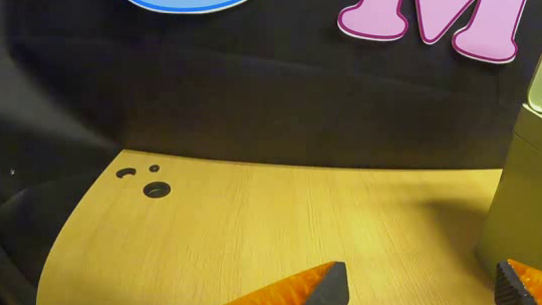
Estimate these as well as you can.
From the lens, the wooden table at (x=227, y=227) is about 50cm away.
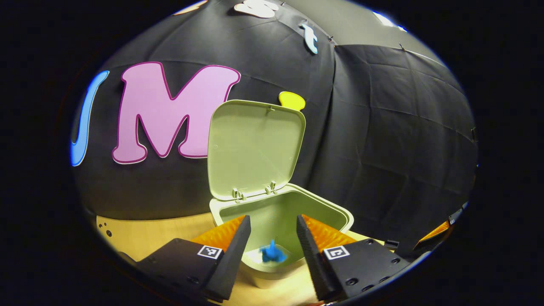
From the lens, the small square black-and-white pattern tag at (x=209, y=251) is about 6cm away.
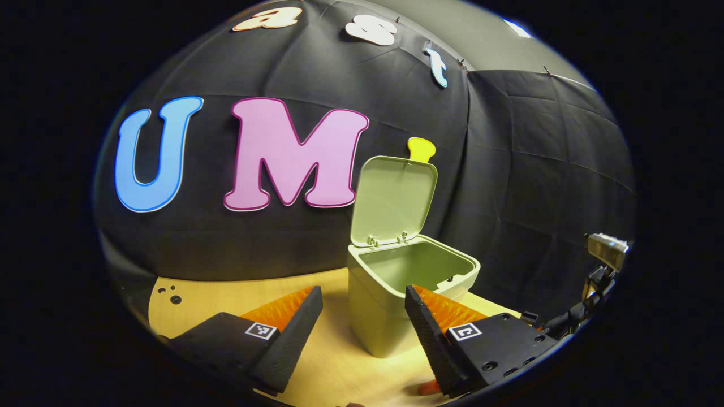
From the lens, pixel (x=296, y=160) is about 39cm away.
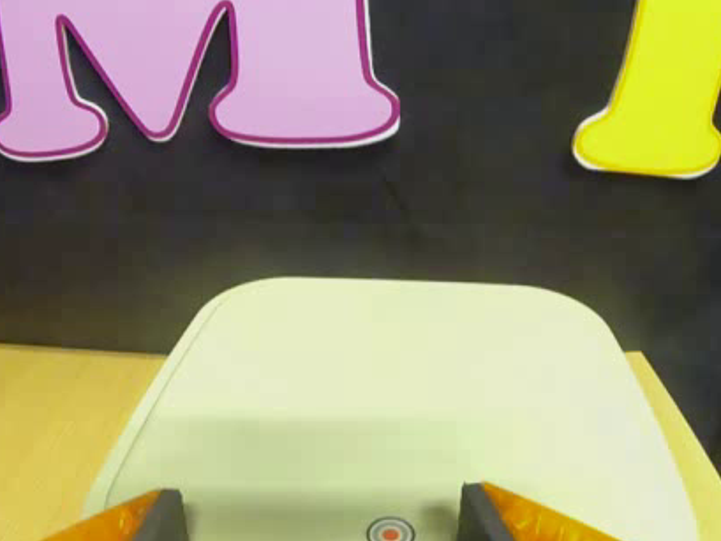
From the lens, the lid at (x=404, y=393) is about 21cm away.
